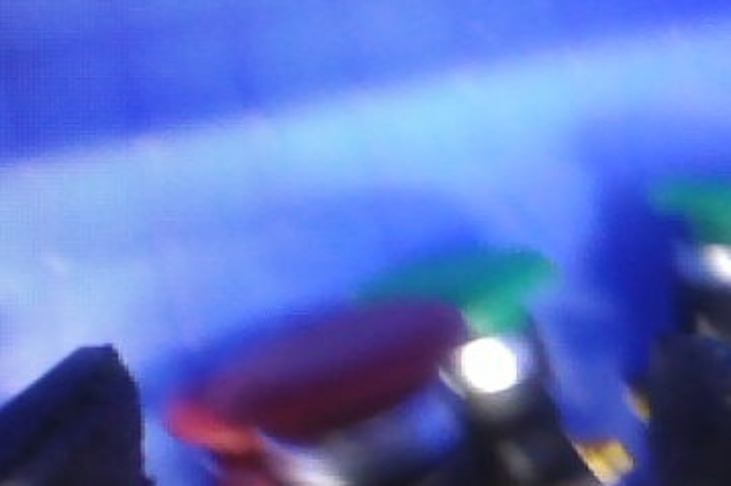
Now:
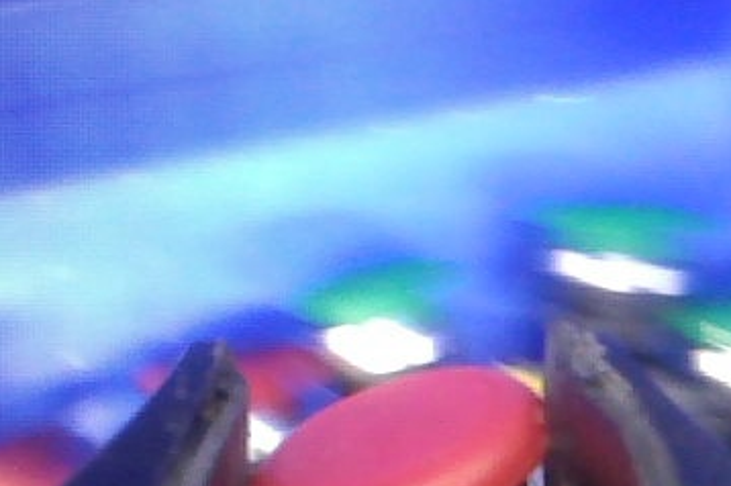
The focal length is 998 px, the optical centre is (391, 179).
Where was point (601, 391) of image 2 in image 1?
on the gripper
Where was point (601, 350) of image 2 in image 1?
on the gripper
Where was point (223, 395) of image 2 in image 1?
on the gripper
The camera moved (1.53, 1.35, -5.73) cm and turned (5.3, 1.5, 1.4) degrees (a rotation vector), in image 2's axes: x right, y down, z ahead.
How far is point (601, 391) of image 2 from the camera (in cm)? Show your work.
Same point in image 1: it moves with the camera, so can't triangulate
Estimated depth ≈ 8.4 cm
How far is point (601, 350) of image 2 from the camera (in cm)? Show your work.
Same point in image 1: it moves with the camera, so can't triangulate
Estimated depth ≈ 9.2 cm
